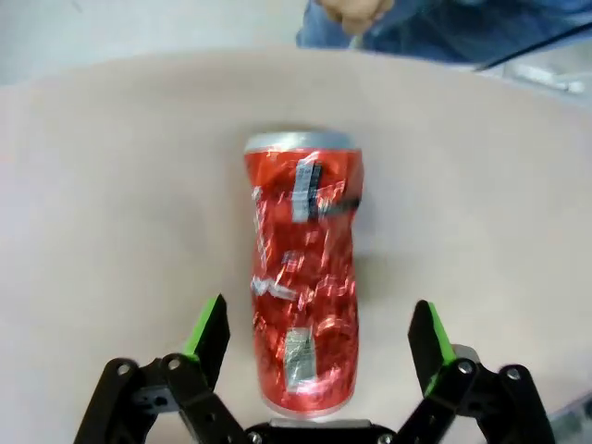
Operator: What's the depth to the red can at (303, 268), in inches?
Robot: Approximately 5.0 inches.
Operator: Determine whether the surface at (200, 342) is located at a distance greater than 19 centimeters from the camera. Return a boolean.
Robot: False
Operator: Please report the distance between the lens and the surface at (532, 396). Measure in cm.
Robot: Approximately 7.3 centimeters.
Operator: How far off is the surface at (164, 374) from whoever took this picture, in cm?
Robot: Approximately 9.2 centimeters.
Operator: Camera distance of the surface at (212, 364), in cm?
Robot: Approximately 11.7 centimeters.
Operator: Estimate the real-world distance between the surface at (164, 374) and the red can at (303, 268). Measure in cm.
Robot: Approximately 6.3 centimeters.
